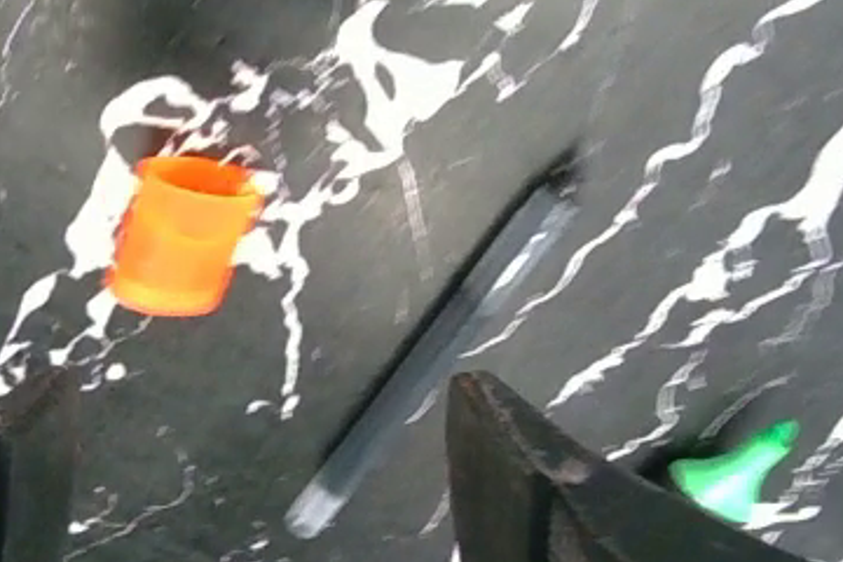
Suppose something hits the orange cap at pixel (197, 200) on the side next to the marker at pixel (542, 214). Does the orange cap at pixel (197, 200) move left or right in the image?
left
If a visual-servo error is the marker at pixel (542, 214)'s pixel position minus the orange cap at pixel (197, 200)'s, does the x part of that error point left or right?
right
